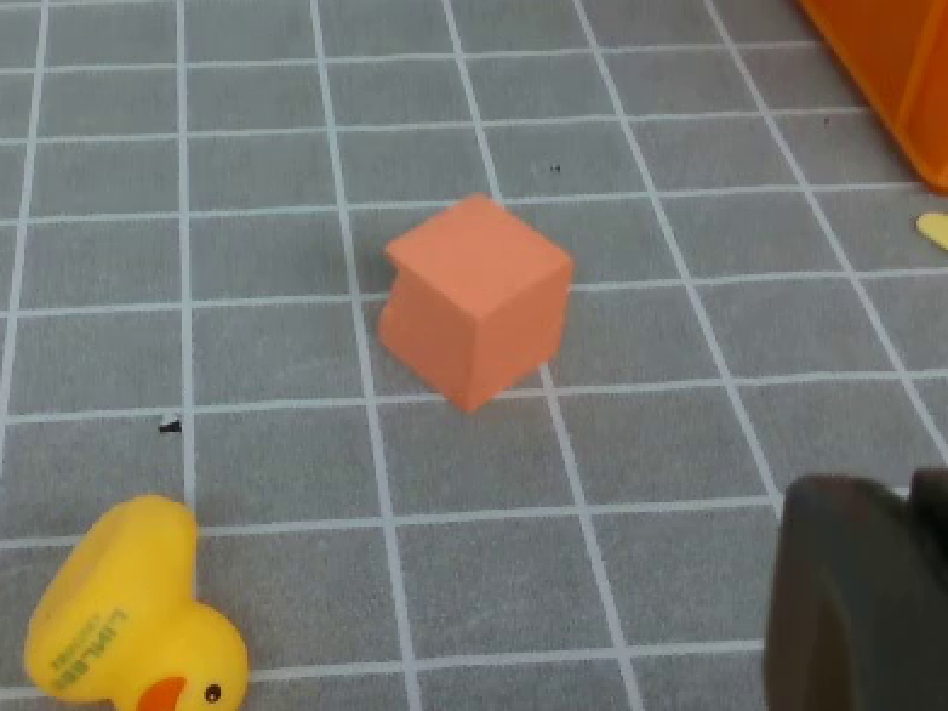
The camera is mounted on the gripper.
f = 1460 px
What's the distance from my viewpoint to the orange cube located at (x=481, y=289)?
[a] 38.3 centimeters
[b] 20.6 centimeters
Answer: [a] 38.3 centimeters
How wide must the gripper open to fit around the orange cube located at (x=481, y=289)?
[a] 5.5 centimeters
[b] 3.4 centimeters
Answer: [a] 5.5 centimeters
